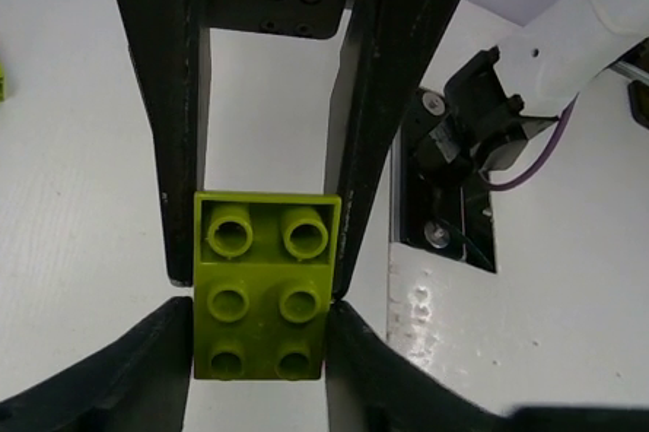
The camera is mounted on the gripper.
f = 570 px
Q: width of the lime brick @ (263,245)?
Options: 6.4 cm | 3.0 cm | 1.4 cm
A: 3.0 cm
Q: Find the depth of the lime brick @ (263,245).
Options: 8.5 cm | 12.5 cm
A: 12.5 cm
